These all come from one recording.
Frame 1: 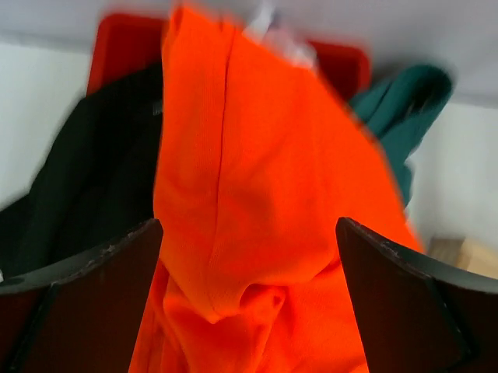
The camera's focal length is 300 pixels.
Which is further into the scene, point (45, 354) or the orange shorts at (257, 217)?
Comparing how far point (45, 354) and the orange shorts at (257, 217) are from the camera, the farther is the orange shorts at (257, 217).
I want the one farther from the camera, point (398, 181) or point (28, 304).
Ranking point (398, 181) and point (28, 304) by depth, the farther comes out as point (398, 181).
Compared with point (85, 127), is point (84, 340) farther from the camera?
No
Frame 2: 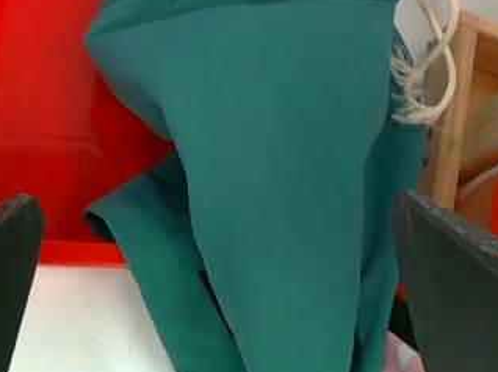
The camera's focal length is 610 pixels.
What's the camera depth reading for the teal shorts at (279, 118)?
The distance from the camera to the teal shorts at (279, 118) is 33.1 centimeters.
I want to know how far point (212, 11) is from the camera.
By my estimate, point (212, 11) is 36.0 centimeters from the camera.
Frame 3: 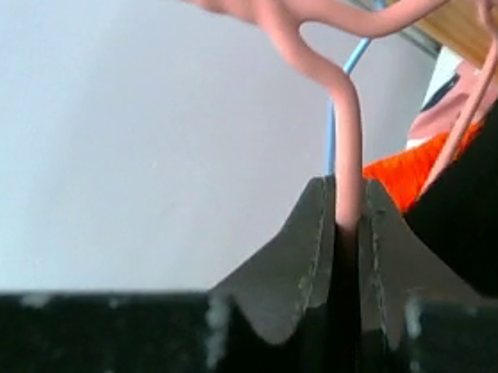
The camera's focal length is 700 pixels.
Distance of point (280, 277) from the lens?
Relative to the camera, point (280, 277) sits at a depth of 9.2 centimeters.
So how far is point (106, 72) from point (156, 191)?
The 3D distance between point (106, 72) and point (156, 191) comes to 16.2 centimeters.
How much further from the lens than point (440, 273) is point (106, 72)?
The range offset of point (106, 72) beyond point (440, 273) is 77.7 centimeters.
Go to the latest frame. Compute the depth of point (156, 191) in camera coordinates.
From the lens, point (156, 191) is about 90.4 centimeters away.
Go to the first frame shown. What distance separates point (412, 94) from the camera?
Measured from the camera, point (412, 94) is 31.6 centimeters away.
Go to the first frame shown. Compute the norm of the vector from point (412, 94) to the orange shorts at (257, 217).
The distance of point (412, 94) from the orange shorts at (257, 217) is about 23.7 centimeters.
